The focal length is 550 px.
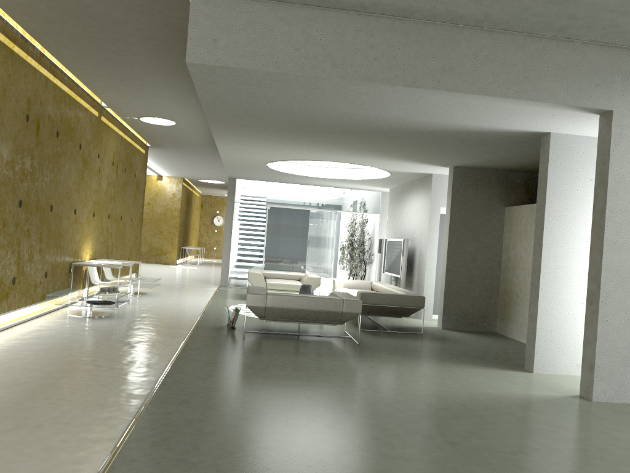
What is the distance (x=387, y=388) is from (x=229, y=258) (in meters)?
9.10

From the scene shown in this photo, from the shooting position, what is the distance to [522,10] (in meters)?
4.49

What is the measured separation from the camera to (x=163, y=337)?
6510 mm

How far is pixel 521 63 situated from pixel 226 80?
2709 millimetres

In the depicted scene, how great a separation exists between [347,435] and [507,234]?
6.26 metres

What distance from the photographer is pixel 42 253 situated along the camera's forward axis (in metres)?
7.16

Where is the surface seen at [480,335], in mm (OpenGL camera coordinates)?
(2598, -1563, -8582)

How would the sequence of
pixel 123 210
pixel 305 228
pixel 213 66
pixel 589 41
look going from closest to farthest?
pixel 213 66 < pixel 589 41 < pixel 123 210 < pixel 305 228

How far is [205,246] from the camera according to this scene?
28349 millimetres

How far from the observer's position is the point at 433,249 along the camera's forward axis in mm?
10082

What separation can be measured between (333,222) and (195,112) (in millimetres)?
5520

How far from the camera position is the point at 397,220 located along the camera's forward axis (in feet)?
40.4

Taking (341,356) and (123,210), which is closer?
(341,356)

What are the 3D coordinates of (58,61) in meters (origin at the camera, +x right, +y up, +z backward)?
(-3.37, 2.30, -7.17)

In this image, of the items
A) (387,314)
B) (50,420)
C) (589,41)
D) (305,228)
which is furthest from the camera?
(305,228)

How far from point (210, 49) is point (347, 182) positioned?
8166 millimetres

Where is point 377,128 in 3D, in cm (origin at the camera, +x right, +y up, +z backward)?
(76, 131, -661)

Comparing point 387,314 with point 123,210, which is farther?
point 123,210

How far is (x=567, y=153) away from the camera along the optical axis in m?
6.14

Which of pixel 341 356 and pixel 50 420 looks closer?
pixel 50 420

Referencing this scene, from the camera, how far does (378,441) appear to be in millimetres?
3566

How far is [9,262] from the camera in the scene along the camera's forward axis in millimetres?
6185

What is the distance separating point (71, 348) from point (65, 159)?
3313mm
